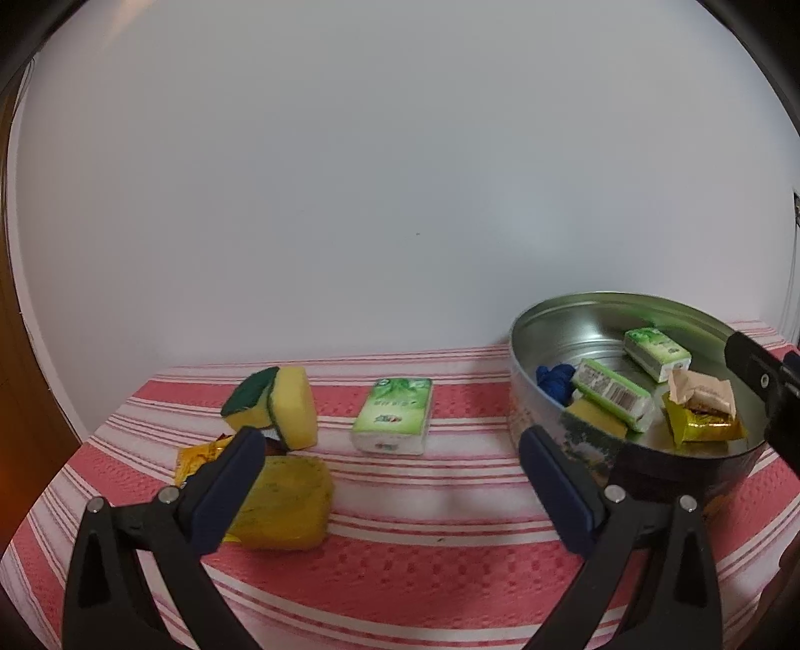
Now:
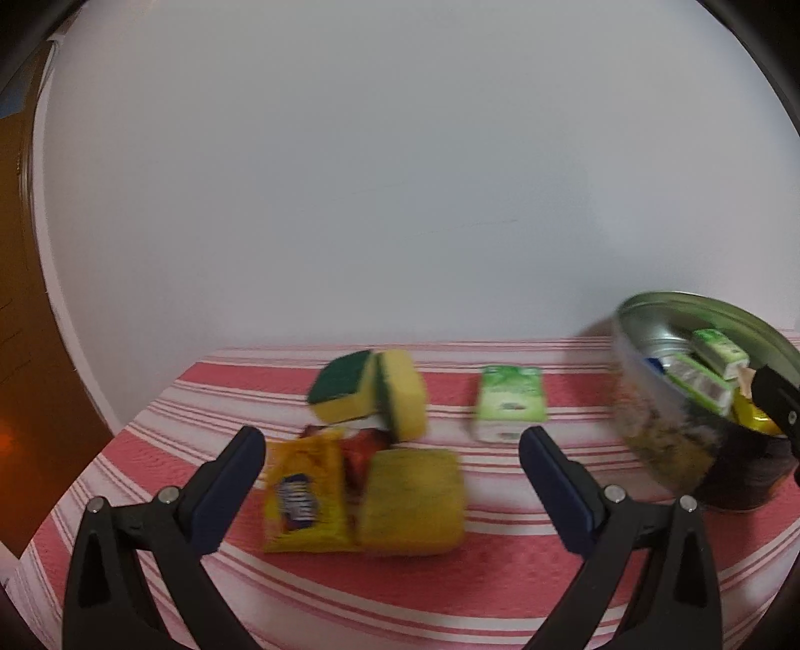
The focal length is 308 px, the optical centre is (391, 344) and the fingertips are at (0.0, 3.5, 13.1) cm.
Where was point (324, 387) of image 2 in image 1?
[234, 401]
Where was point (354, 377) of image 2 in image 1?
[258, 391]
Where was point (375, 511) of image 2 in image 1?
[247, 508]
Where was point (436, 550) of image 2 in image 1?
[298, 547]
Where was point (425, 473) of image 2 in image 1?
[292, 477]
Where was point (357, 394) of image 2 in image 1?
[256, 407]
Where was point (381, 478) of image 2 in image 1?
[259, 480]
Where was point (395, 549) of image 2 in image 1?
[260, 541]
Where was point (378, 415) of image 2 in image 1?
[275, 426]
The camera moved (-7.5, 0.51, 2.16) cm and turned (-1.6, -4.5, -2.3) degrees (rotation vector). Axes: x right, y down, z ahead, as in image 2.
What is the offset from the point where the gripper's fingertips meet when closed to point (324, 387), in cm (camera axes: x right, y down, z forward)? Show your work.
In image 1: (234, 401)
Lens distortion: too large to triangulate
Estimated depth ≈ 25.5 cm
Right of the camera ≈ -5.7 cm
Down from the camera ≈ 3.6 cm
Offset = (right, down, depth) − fingertips = (-5.7, 3.6, 25.5) − (0.0, 3.5, 13.1) = (-5.7, 0.1, 12.4) cm
Between the fingers? no
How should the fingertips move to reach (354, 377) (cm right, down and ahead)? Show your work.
In image 1: (258, 391)
Lens distortion: too large to triangulate
Estimated depth ≈ 24.8 cm
Right of the camera = (x − centre x) × depth / focal length = (354 − 391) × 24.8 / 308 = -3.0 cm
Down from the camera = (y − centre y) × depth / focal length = (377 − 344) × 24.8 / 308 = 2.7 cm
Offset = (right, down, depth) − fingertips = (-3.0, 2.7, 24.8) − (0.0, 3.5, 13.1) = (-3.0, -0.8, 11.7) cm
Between the fingers? no
